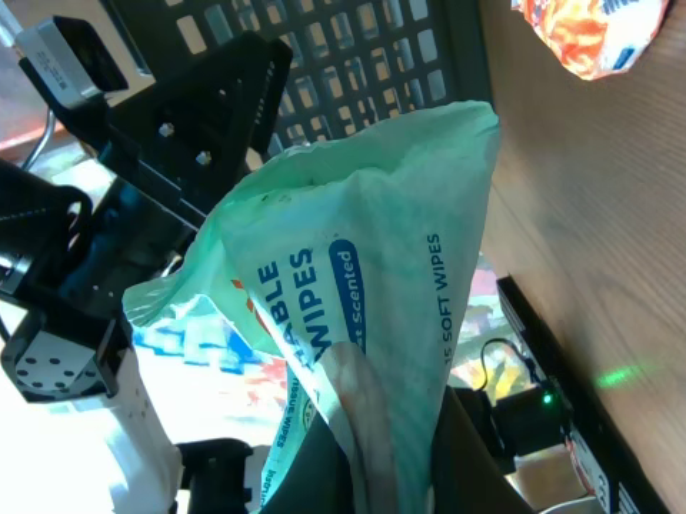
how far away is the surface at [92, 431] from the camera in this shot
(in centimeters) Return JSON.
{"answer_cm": 37}

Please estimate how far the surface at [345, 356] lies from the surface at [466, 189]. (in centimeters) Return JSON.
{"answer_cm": 4}

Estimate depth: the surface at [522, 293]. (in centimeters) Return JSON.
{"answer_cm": 59}

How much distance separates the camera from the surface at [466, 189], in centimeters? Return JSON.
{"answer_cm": 8}

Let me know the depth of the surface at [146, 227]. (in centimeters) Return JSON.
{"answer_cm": 28}

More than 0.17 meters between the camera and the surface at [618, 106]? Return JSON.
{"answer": true}

